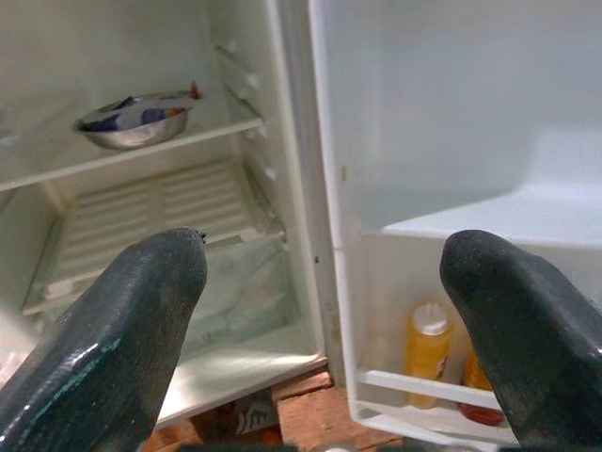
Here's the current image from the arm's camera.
Say the depth of the surface at (x=409, y=362). Give it in m. Answer in a sentence.
The surface at (x=409, y=362) sits 0.487 metres from the camera.
What's the z-distance of the surface at (x=330, y=74) from the camera in m? Answer in a sentence.
The camera sees the surface at (x=330, y=74) at a depth of 0.271 metres.
What's the distance from my viewpoint to the surface at (x=347, y=241) in m? Answer in a sentence.
The camera depth at the surface at (x=347, y=241) is 0.351 metres.
Which is further off, the surface at (x=89, y=137) or the surface at (x=219, y=330)? Answer in a sentence.
Out of the surface at (x=89, y=137) and the surface at (x=219, y=330), the one further from the camera is the surface at (x=219, y=330).
depth from camera for the surface at (x=251, y=176)
Give it in m. Answer in a sentence.
Relative to the camera, the surface at (x=251, y=176) sits at a depth of 0.694 metres.
At what distance from the camera does the surface at (x=277, y=259) appear in m? Answer in a sentence.
The camera sees the surface at (x=277, y=259) at a depth of 0.629 metres.
